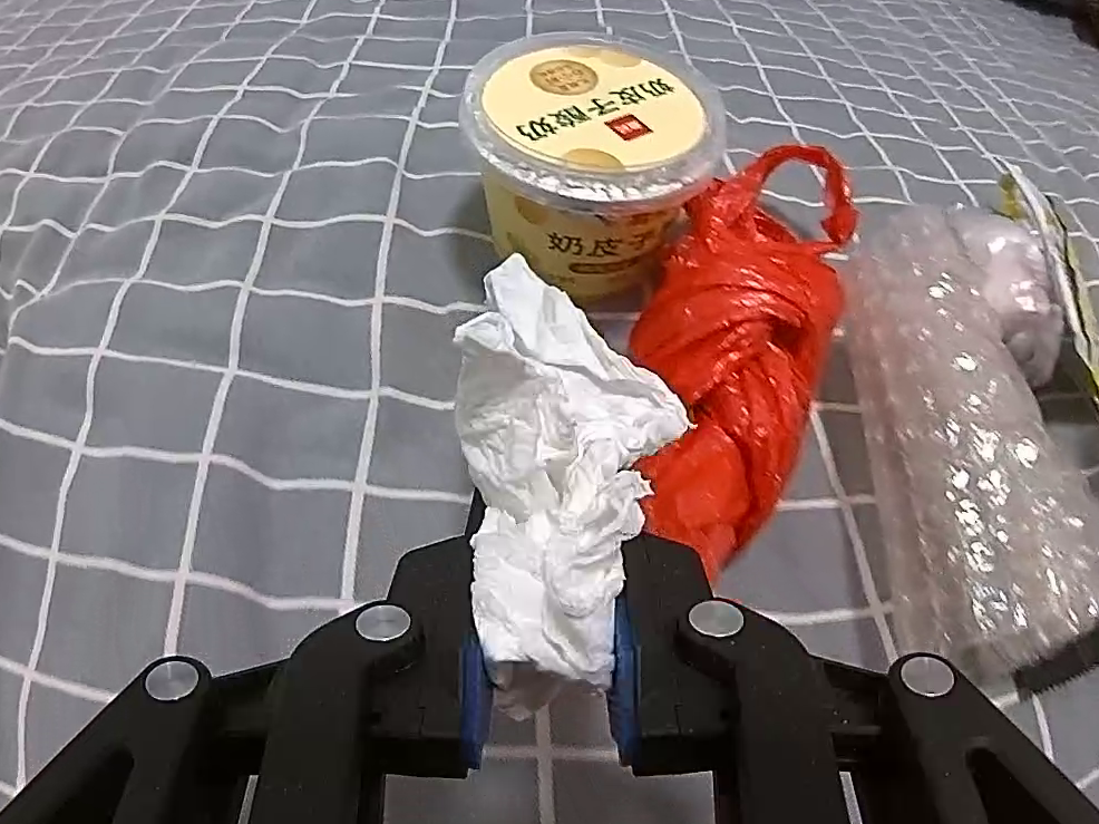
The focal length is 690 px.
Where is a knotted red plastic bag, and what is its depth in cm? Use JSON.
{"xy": [736, 348], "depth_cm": 17.8}
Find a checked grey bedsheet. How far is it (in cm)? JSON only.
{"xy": [106, 270], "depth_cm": 22.5}
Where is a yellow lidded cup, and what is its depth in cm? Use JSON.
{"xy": [593, 158], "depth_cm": 19.5}
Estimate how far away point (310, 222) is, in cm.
25.3
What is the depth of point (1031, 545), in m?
0.135
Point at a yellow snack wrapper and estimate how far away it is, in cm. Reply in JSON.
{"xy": [1059, 281], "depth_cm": 20.5}
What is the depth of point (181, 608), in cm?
14.9
